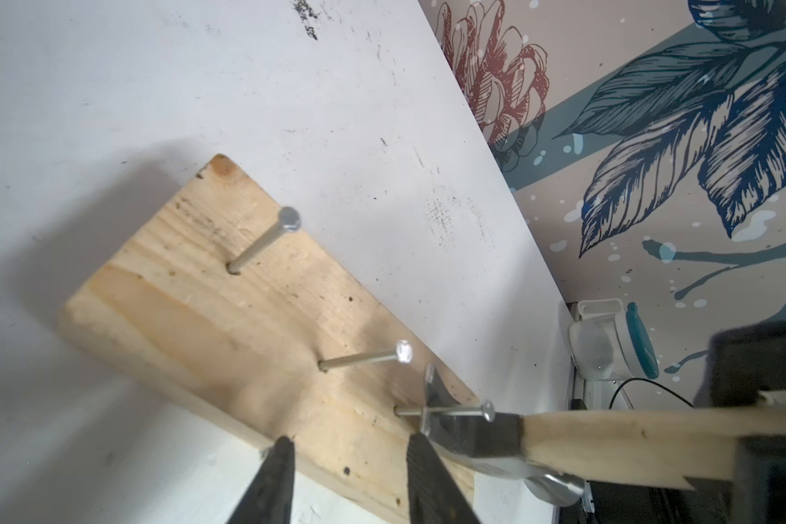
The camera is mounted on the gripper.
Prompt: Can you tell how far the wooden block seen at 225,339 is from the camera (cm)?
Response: 11.1 centimeters

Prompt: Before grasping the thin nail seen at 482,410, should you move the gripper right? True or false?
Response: True

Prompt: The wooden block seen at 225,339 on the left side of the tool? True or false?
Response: True

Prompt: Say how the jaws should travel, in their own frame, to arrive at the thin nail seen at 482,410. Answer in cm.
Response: 5.8 centimeters to the right, 2.7 centimeters down, 3.6 centimeters forward

